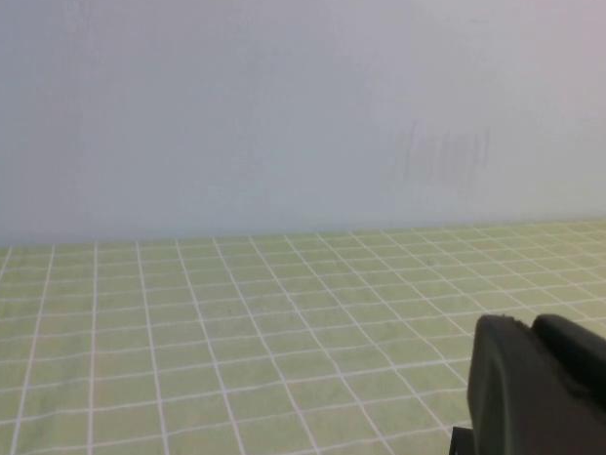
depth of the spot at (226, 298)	60.8cm
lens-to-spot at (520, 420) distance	7.1cm
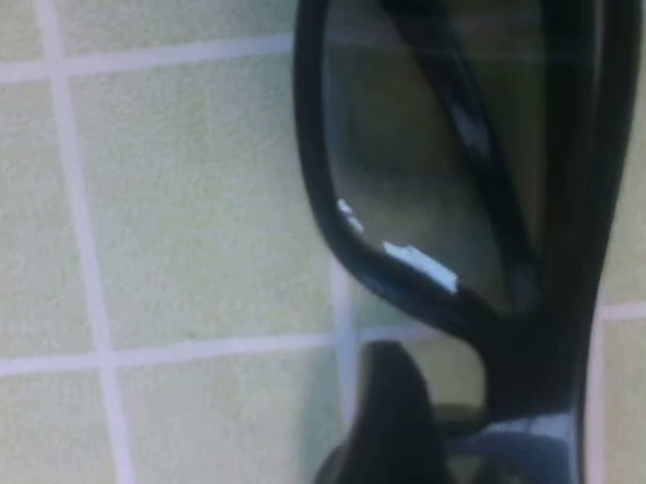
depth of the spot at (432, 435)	7.4cm
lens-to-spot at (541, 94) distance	14.6cm
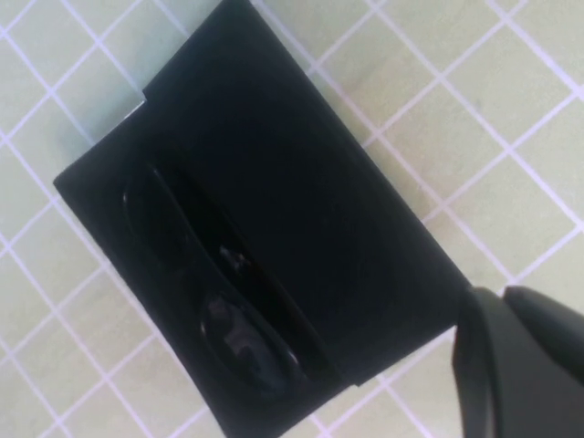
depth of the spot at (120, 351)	31.5cm
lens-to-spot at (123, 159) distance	27.6cm
